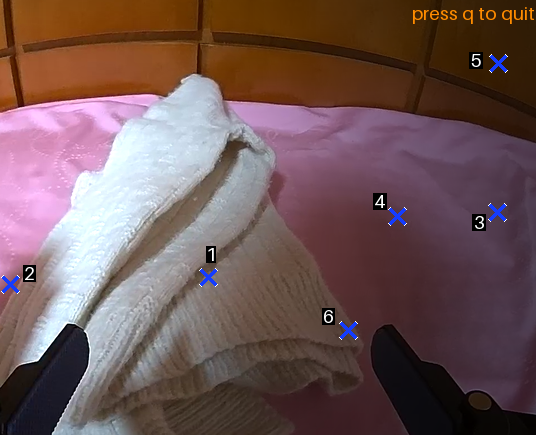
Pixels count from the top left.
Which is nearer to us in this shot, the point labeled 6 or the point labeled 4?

point labeled 6

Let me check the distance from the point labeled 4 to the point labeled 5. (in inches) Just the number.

17.0

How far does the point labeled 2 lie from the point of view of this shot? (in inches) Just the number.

9.9

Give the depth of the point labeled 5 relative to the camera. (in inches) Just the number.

20.2

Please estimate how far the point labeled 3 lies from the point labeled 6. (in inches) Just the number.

14.4

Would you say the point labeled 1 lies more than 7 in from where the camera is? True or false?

True

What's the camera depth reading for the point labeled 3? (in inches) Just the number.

17.1

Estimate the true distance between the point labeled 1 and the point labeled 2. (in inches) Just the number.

7.8

